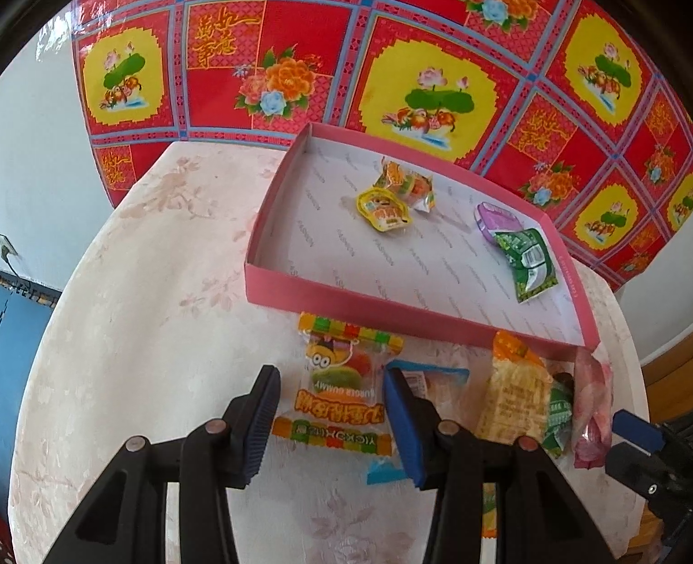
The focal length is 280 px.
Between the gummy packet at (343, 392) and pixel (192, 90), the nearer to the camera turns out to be the gummy packet at (343, 392).
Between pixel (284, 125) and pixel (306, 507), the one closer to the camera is pixel (306, 507).
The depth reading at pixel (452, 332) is 0.145 meters.
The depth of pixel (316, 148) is 0.232 meters.
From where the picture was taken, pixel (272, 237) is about 0.165 meters away.
